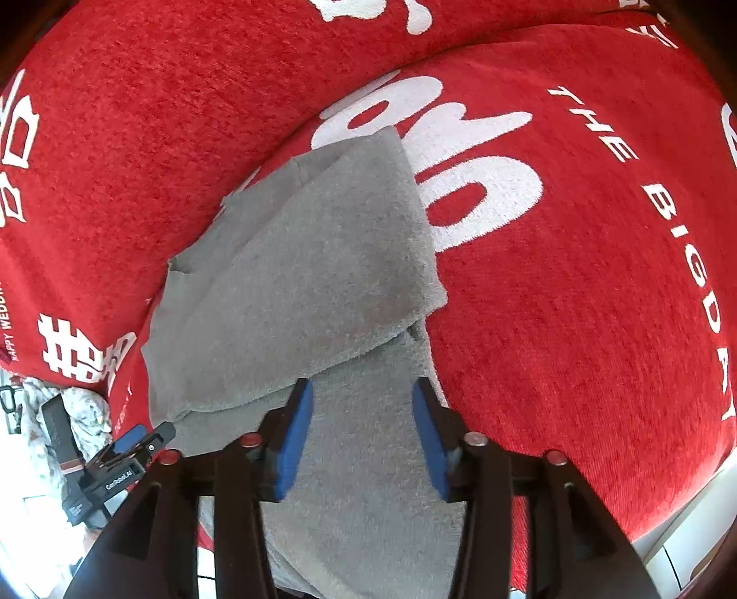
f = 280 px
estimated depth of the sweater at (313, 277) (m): 0.216
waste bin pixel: can't see any waste bin
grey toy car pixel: not in view
